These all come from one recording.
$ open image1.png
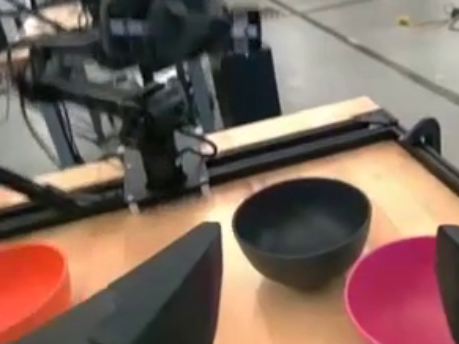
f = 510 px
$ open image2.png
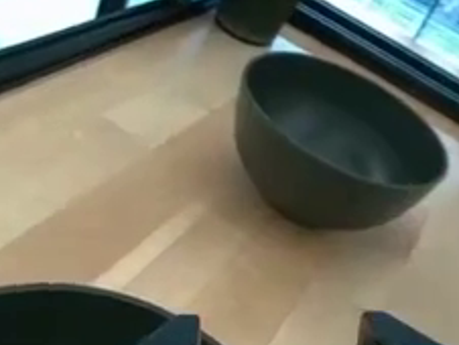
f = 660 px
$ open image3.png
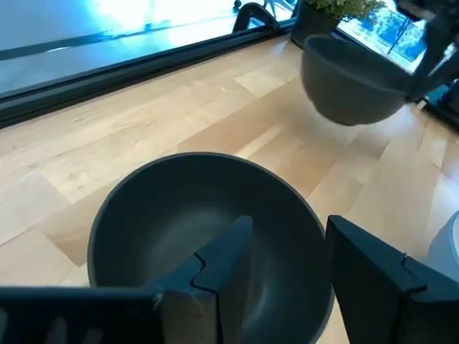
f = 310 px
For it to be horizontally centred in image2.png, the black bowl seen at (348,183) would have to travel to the left.
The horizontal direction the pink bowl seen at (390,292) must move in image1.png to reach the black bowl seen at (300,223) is left.
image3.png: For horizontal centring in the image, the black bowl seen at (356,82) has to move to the left.
